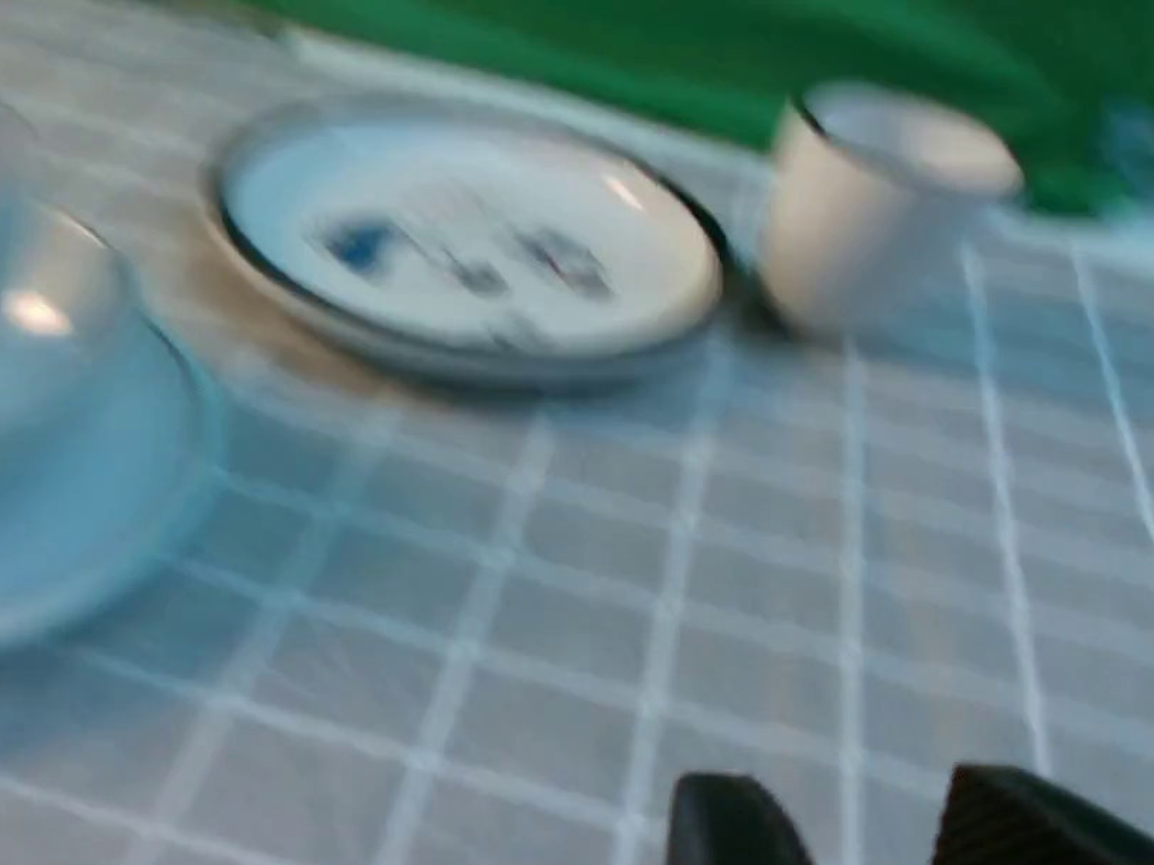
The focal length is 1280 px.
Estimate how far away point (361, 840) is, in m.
0.272
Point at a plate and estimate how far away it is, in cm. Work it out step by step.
Position in the image: (473, 242)
Opposite edges: (206, 196), (722, 292)
Span in the image = sqrt((722 - 206)^2 + (292 - 196)^2) = 525 px
Physical span: about 17.7 cm
Distance = focal length * physical span / span in the image = 1280 * 17.7 / 525 = 43.2 cm
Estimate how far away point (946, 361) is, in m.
0.464
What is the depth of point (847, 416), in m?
0.427
